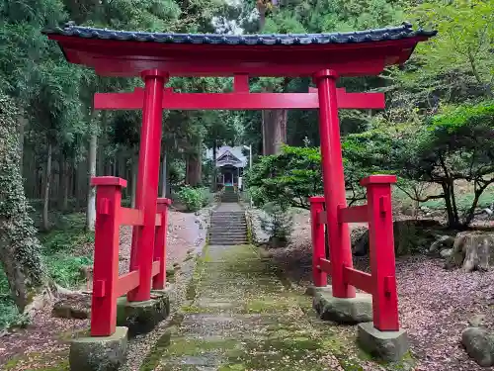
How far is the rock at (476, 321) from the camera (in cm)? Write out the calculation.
Opposite edges: (468, 321), (484, 321)
Physical size ≈ 17.4 cm
Apparent size = 484 - 468 = 16 px
Focal length ≈ 380 px
Distance from the camera = focal length × physical size / apparent size = 380 × 17.4 / 16 = 413.2 cm
